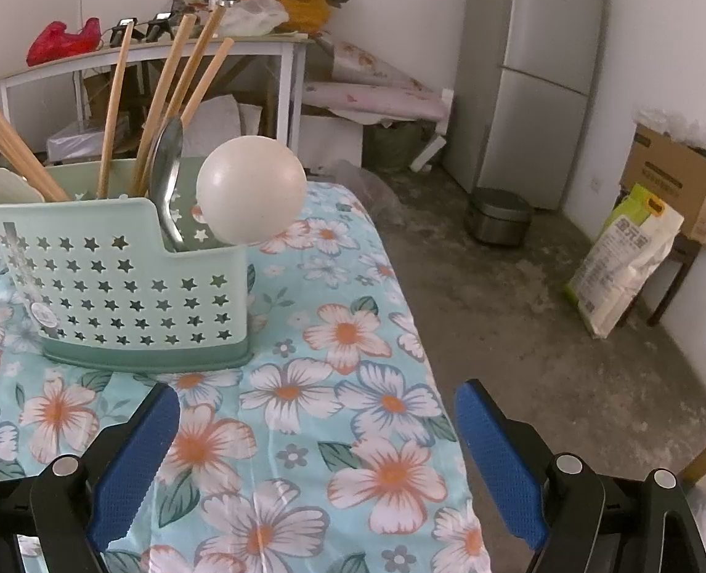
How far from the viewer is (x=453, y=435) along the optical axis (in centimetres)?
24.6

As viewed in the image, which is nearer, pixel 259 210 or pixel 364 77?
pixel 259 210

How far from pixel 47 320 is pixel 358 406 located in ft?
0.769

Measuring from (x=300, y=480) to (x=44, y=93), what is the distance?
2457 mm

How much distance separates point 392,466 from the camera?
211mm

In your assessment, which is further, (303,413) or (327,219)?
(327,219)

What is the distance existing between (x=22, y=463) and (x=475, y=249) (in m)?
1.547

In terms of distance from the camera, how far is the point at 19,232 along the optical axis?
0.160 m

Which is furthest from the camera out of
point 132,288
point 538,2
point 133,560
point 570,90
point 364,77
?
point 364,77

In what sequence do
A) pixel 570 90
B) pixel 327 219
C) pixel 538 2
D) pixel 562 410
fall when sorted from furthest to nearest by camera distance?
pixel 570 90 > pixel 538 2 > pixel 562 410 > pixel 327 219

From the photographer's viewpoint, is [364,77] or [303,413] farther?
[364,77]

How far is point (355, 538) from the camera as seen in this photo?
170 mm

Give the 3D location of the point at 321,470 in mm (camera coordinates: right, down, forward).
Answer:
(-17, 108, 203)

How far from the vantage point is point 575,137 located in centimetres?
171.4

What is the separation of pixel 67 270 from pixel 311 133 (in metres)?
1.730

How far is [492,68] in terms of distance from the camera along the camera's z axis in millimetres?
1584

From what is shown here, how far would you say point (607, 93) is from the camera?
1501mm

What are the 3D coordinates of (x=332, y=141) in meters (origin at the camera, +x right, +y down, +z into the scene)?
(-0.093, -0.715, 1.777)

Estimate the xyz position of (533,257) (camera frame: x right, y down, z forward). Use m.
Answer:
(0.797, -0.126, 1.528)

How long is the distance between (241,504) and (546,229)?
199.2 centimetres

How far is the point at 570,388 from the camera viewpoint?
3.096ft

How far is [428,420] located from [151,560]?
19.5cm

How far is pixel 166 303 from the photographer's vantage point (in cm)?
21.6
